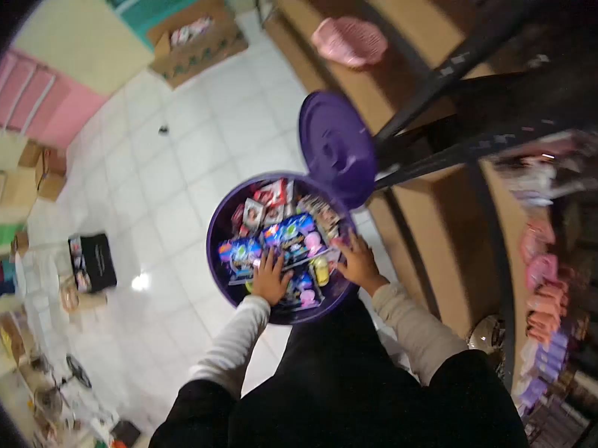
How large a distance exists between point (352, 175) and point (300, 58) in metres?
0.788

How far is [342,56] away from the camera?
2.060 feet

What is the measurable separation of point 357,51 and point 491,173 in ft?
2.242

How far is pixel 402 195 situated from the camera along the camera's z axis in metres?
0.677

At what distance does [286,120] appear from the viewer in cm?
112.3

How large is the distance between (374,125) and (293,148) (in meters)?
0.570

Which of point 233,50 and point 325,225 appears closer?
point 325,225

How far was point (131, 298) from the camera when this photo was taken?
114.8cm

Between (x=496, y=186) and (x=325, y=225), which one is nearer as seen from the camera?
(x=496, y=186)

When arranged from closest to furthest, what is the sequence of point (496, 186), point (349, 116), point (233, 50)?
point (496, 186) < point (349, 116) < point (233, 50)

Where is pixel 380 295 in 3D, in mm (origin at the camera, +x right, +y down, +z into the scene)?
(162, 142, 424)

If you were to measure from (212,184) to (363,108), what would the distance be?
888 mm

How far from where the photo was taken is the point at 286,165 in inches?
45.85

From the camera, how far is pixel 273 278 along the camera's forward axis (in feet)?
1.824

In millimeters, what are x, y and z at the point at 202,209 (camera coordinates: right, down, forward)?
(-537, -81, 1199)

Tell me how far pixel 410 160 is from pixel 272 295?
1050 millimetres

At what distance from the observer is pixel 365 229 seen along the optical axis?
3.669 feet

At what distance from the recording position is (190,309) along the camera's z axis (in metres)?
1.119

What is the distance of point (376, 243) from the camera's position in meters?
1.104

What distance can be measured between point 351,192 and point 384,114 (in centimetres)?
32.5

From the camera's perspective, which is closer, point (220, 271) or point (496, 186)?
point (496, 186)

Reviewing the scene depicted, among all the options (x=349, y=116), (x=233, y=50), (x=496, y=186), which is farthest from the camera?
(x=233, y=50)

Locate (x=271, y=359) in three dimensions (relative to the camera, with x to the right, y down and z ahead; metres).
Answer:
(-0.153, 0.711, 1.055)
